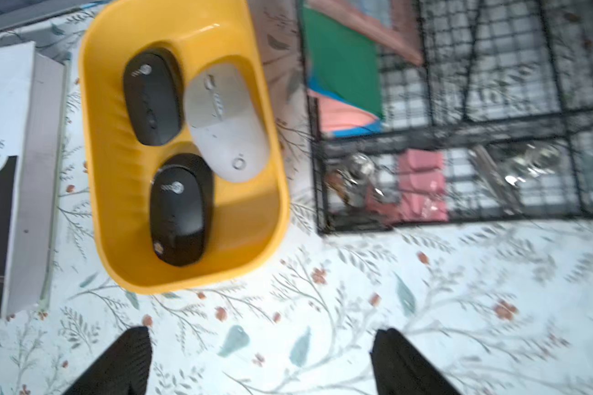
How much distance separates the camera from the white mouse seen at 227,132?
Options: 26.3 centimetres | 63.3 centimetres | 40.8 centimetres | 98.3 centimetres
26.3 centimetres
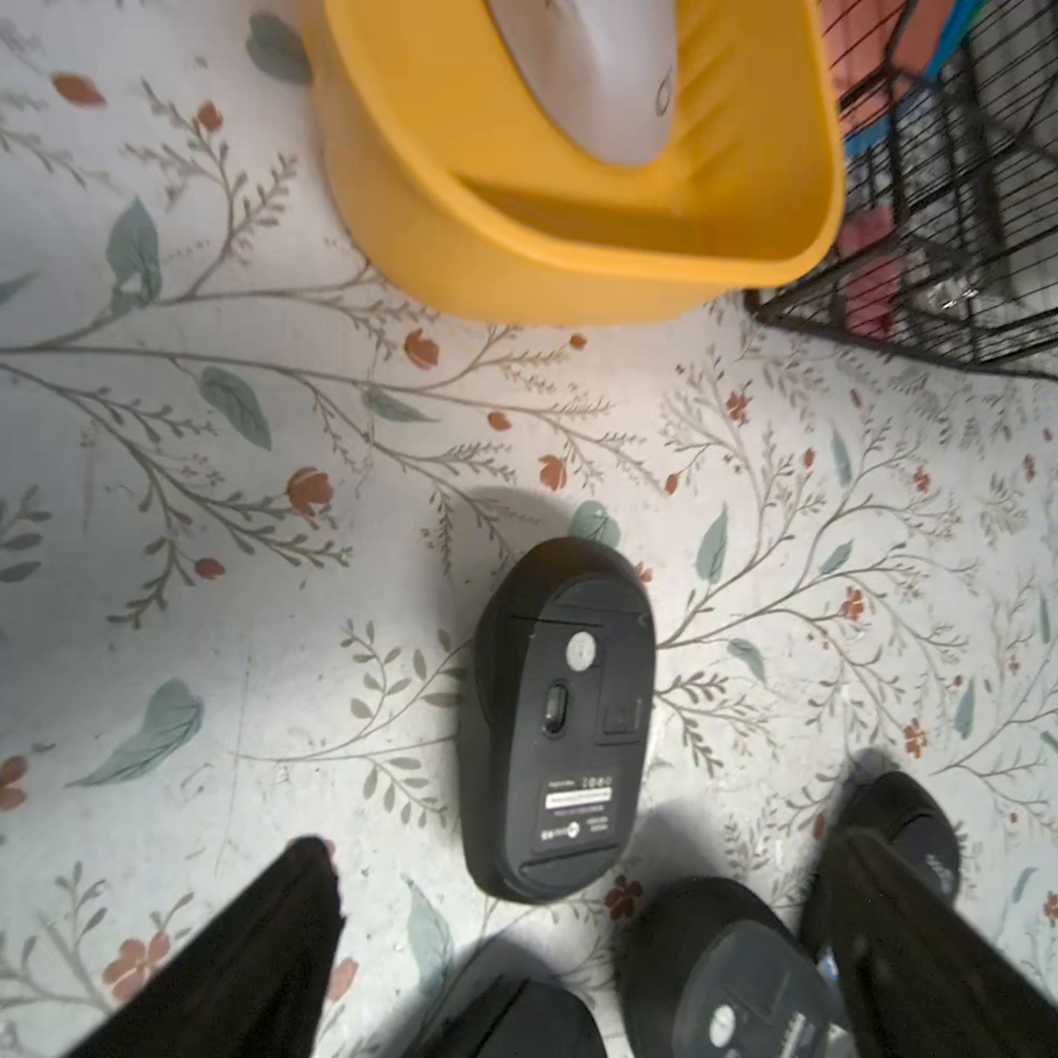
How much distance separates the camera from the black mouse seen at 562,648?
Options: 25.4 centimetres | 16.1 centimetres
16.1 centimetres
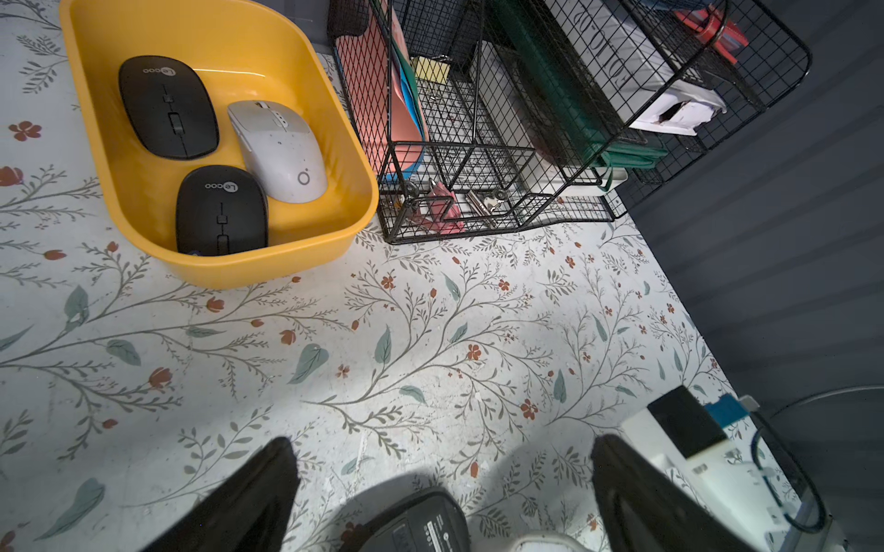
How much distance separates the camera from the black mouse seen at 167,102?
Options: 24.5 centimetres | 15.3 centimetres | 39.3 centimetres | 9.6 centimetres
24.5 centimetres
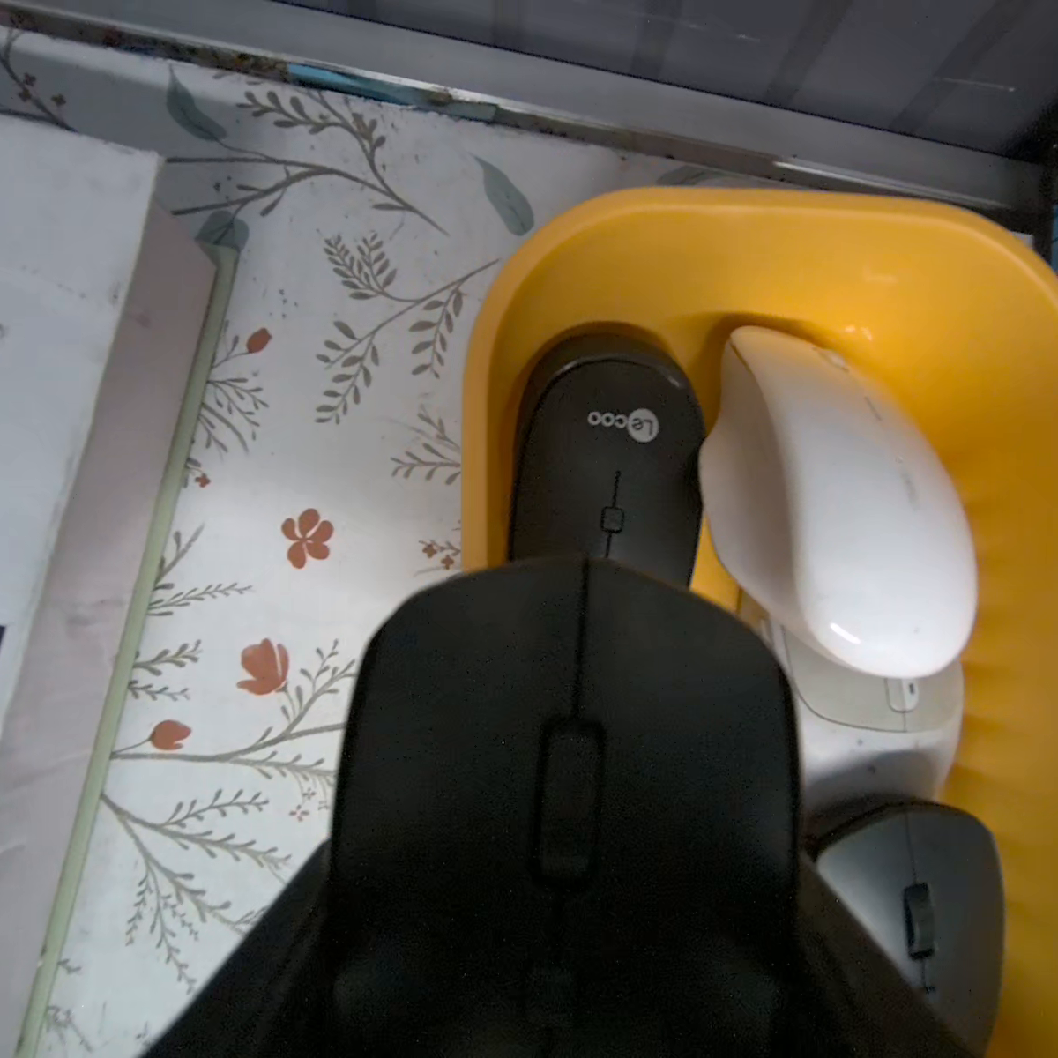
How much distance separates the camera from the white mouse seen at 836,516?
Options: 9.0 centimetres | 14.5 centimetres
14.5 centimetres
